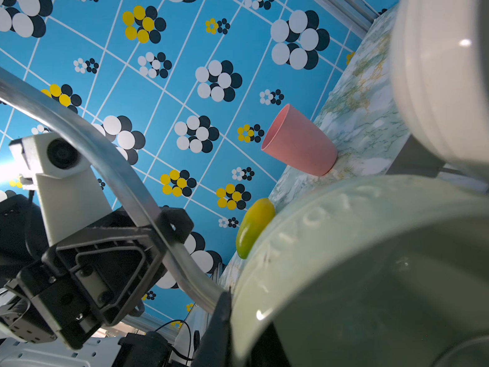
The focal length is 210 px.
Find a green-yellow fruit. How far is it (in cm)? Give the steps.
Location: (260, 213)
Edge pixels: (236, 249), (269, 200)
Span in pixels = sqrt((269 - 236)^2 + (249 - 200)^2) = 59 px
Real span ≈ 11.4 cm
Distance from the camera = focal length * real span / span in pixels = 210 * 11.4 / 59 = 40.6 cm
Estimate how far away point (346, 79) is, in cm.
44.8
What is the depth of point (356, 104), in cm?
36.1
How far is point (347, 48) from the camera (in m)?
0.537
